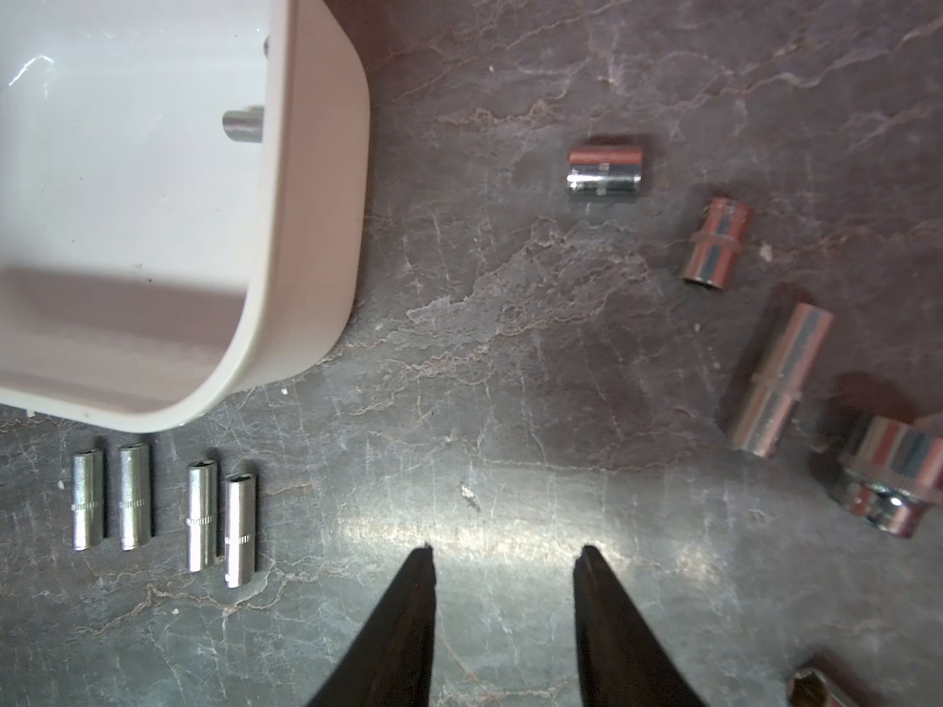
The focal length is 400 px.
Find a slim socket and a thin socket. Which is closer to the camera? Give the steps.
Slim socket: at (240, 484), depth ~ 18.1 cm
Thin socket: at (87, 506), depth ~ 20.3 cm
Comparison: 18.1 < 20.3
Closer: slim socket
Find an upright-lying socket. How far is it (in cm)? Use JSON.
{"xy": [778, 381], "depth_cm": 12.7}
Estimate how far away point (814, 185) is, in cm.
13.4
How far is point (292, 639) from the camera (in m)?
0.187
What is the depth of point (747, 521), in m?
0.141
